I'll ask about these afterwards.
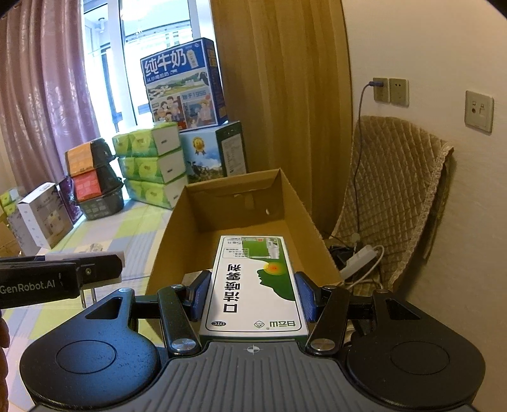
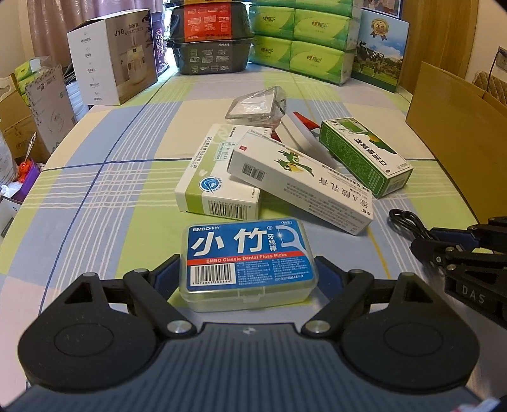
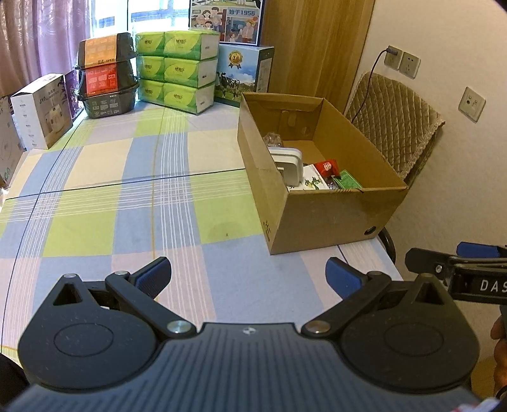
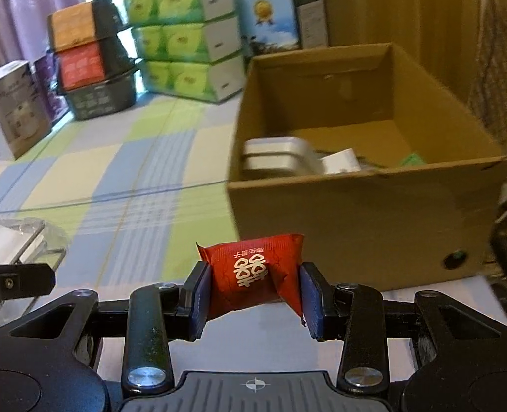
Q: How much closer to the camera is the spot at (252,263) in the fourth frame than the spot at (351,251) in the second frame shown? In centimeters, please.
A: 4.2 centimeters
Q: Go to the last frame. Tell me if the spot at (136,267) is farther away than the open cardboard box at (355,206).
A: Yes
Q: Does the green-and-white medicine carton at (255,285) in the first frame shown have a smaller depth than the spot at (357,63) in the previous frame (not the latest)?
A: Yes
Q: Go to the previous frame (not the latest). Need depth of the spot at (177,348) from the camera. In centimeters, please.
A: 5.0 centimeters
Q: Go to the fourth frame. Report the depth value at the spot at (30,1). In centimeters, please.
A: 133.0 centimeters
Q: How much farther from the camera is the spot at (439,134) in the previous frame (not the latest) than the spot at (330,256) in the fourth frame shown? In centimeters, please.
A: 30.4 centimeters
